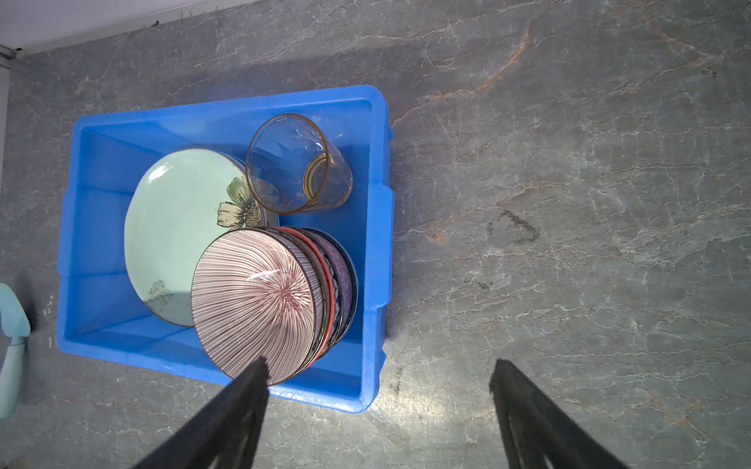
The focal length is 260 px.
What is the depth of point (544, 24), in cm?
27.6
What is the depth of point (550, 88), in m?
0.272
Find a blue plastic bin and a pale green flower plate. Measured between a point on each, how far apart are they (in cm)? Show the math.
Blue plastic bin: at (108, 328), depth ≈ 31.9 cm
Pale green flower plate: at (191, 202), depth ≈ 33.1 cm
Gap in the image plane ≈ 17.1 cm
Depth gap = 33.1 − 31.9 = 1.2 cm
Distance = √(gap in the image plane² + depth gap²) = √(17.1² + 1.2²) = 17.1 cm
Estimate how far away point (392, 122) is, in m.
0.310
